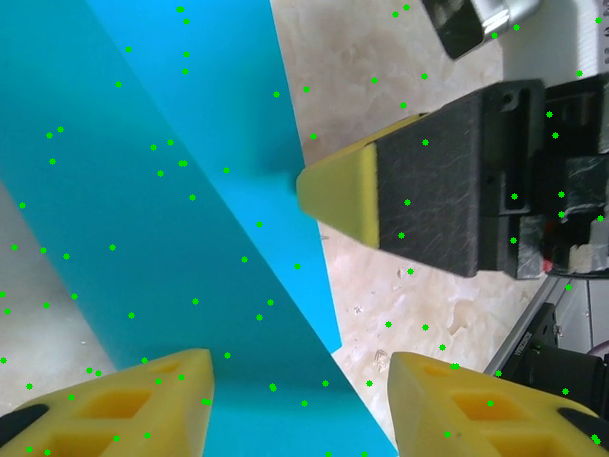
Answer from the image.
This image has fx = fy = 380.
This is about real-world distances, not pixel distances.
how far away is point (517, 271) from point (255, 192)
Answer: 10.5 cm
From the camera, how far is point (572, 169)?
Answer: 9.7 cm
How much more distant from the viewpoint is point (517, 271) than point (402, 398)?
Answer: 3.7 cm
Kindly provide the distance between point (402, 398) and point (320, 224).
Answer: 12.4 cm
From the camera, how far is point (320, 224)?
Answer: 19.9 cm
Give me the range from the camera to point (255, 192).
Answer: 16.5 cm
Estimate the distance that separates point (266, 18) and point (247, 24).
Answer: 1.3 cm
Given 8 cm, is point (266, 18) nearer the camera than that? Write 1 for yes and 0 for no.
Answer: 0
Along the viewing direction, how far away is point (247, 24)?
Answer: 16.1 cm
